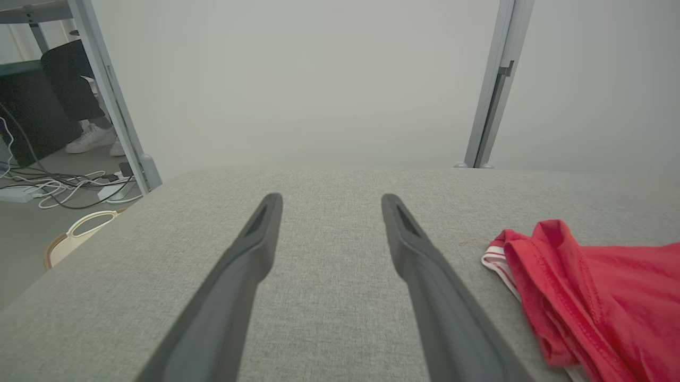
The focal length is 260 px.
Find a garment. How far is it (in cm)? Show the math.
Pixel: (65, 61)
Opposite edges: (58, 46), (86, 118)
Size in the image = sqrt((86 - 58)^2 + (118 - 46)^2) = 77 px
Actual size ≈ 39.9 cm
Depth = focal length * actual size / size in the image = 260 * 39.9 / 77 = 134.7 cm
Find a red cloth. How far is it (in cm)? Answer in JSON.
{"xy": [598, 291], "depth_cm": 15.4}
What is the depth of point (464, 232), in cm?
27.2
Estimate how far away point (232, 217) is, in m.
0.315
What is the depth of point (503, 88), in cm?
62.1
